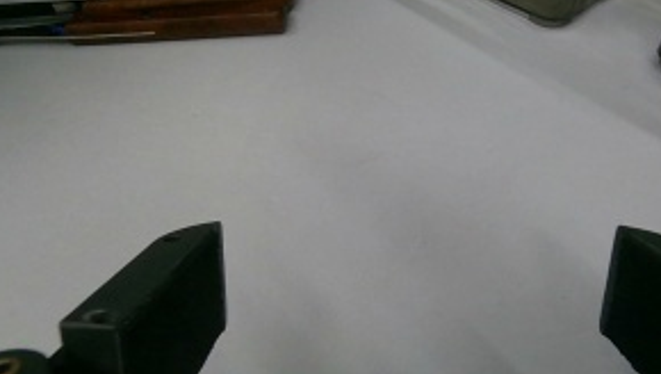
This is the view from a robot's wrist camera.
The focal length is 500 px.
**Question:** If I'm looking through this camera, how far away is the spot at (657, 258)?
A) 2.9 inches B) 5.8 inches
**Answer:** A)

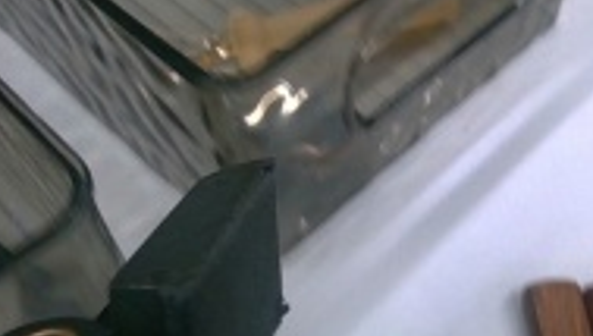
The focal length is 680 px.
**Question:** If I'm looking through this camera, how far away is the spot at (149, 152)?
A) 11.8 inches B) 8.3 inches C) 23.7 inches D) 16.7 inches
**Answer:** B)

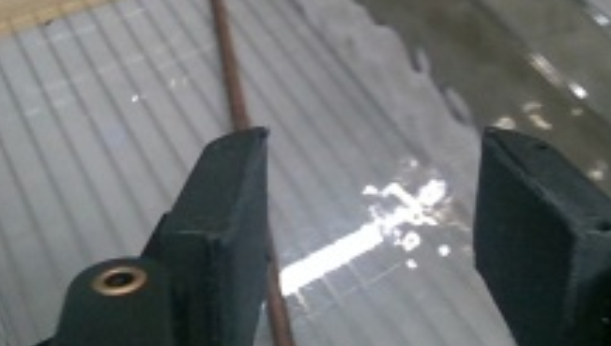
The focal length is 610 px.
**Question:** If I'm looking through this camera, how far away is the spot at (21, 68)?
A) 9.3 inches B) 18.8 inches
**Answer:** A)

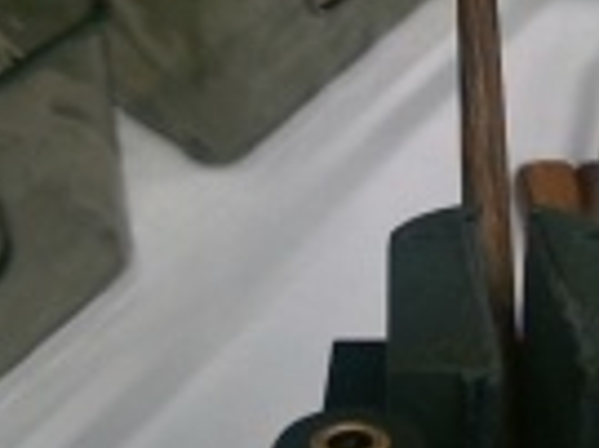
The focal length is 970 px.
**Question:** If I'm looking through this camera, how far away is the spot at (561, 37)?
A) 11.7 inches B) 7.7 inches
**Answer:** A)

